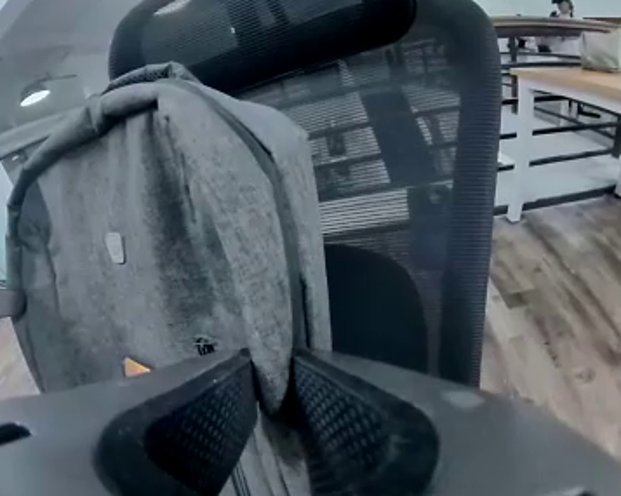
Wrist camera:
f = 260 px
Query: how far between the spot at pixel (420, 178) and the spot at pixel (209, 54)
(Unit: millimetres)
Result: 276 millimetres
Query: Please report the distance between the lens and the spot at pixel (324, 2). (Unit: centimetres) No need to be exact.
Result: 19 centimetres
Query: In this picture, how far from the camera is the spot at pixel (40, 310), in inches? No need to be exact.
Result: 6 inches
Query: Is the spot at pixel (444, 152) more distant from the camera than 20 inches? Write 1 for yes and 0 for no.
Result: 0
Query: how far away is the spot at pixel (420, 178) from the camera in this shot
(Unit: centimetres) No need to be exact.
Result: 26 centimetres
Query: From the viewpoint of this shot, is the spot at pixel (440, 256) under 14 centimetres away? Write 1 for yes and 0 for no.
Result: 0
